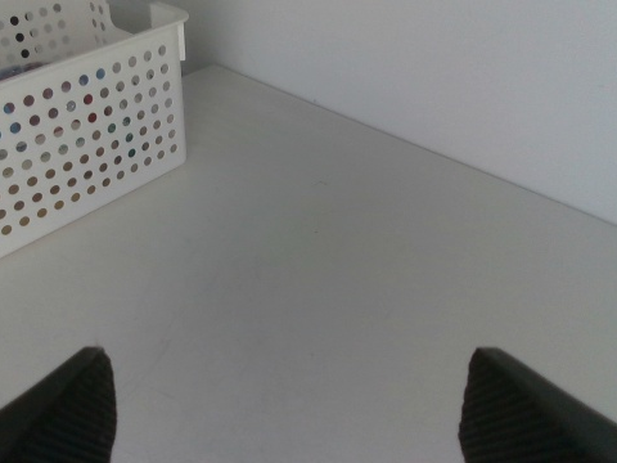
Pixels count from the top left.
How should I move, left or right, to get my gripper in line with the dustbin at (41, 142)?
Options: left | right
left

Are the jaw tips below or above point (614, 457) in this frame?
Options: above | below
above

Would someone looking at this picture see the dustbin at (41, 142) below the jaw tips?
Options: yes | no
no

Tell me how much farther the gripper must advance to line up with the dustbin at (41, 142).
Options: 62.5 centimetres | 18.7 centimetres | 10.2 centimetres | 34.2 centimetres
34.2 centimetres

